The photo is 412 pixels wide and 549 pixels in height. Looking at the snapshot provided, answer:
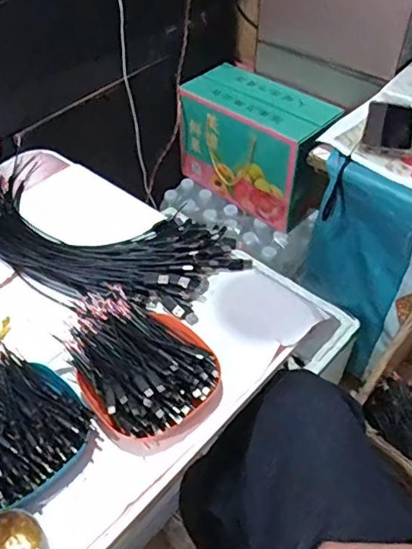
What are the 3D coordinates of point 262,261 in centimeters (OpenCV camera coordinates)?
(12.1, -2.9, 112.8)

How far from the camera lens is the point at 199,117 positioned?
111.6 centimetres

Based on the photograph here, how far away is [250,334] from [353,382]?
590 millimetres

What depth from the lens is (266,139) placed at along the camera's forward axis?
103.8cm

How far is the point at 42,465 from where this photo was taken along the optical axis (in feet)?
1.578

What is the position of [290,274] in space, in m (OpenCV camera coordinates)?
(0.182, -0.001, 1.137)

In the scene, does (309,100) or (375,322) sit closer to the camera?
(375,322)

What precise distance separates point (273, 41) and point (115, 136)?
386 mm

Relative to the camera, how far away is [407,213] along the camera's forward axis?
792 millimetres

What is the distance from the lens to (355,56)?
3.311 feet

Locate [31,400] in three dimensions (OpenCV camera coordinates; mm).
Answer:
(-171, 123, 507)

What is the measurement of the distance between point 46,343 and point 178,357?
0.521 ft

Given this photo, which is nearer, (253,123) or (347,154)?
(347,154)

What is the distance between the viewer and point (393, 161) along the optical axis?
0.806 meters

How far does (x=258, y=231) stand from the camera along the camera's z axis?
3.856 ft

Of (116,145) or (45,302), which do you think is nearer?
(45,302)

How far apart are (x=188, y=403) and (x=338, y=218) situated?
0.481 m

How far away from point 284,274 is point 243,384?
0.576 metres

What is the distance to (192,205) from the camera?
122.6 cm

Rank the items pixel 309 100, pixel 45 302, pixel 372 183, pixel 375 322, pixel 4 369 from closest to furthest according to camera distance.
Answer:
1. pixel 4 369
2. pixel 45 302
3. pixel 372 183
4. pixel 375 322
5. pixel 309 100

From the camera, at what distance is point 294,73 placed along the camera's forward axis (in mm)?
1102

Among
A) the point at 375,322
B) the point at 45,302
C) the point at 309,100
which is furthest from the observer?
the point at 309,100

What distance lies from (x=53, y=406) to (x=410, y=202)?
57.3 cm
